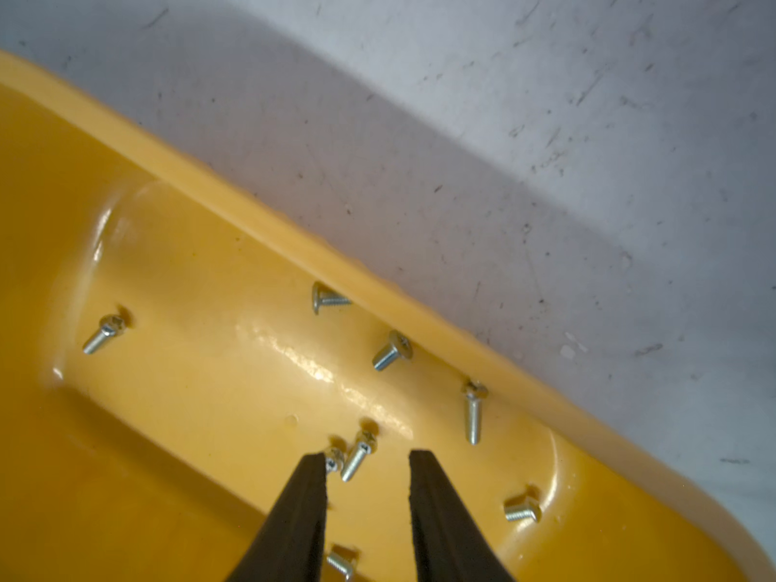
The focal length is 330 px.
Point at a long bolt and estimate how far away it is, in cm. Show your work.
Pixel: (365, 445)
Opposite edges: (348, 481), (370, 432)
Size in the image = √((370 - 348)² + (481 - 432)²) = 54 px
Actual size ≈ 2.3 cm
Depth = focal length × actual size / size in the image = 330 × 2.3 / 54 = 14.1 cm
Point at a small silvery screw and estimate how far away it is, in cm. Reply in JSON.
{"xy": [475, 407], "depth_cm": 13.1}
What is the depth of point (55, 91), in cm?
6.5
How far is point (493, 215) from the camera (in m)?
0.121
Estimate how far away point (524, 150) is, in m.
0.115
